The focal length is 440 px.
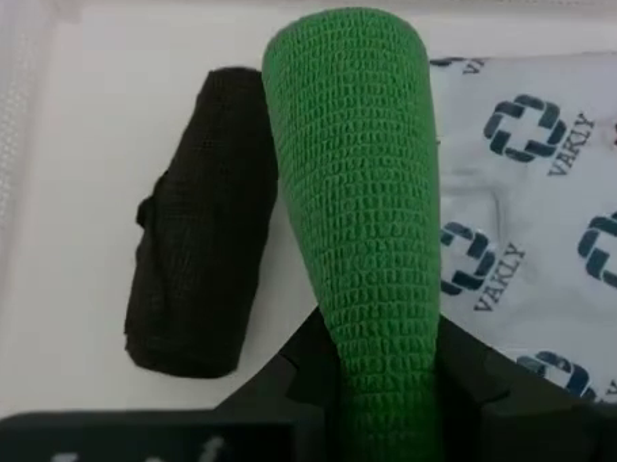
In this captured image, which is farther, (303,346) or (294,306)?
(294,306)

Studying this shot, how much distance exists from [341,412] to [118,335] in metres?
0.12

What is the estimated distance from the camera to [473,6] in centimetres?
18.4

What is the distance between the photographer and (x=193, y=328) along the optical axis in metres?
0.13

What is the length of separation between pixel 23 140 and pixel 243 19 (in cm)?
10.3

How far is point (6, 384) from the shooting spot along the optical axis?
16.4cm

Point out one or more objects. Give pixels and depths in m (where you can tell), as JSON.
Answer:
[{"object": "green textured roll", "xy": [354, 189], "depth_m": 0.081}, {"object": "white dark-patterned packet", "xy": [566, 243]}]

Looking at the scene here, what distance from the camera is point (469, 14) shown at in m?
0.18

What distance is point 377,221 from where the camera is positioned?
0.261 ft

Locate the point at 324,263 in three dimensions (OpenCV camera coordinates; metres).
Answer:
(0.003, 0.006, 0.082)

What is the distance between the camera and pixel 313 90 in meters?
0.09

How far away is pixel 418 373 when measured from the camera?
0.242 ft

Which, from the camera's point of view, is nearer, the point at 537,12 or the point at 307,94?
the point at 307,94

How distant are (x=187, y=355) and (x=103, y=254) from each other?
0.212 feet

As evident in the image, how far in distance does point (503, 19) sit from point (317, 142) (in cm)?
14.7

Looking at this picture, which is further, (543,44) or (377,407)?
(543,44)

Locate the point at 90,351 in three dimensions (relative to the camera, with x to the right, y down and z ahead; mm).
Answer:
(-81, 45, 164)

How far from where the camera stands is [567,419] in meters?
0.04
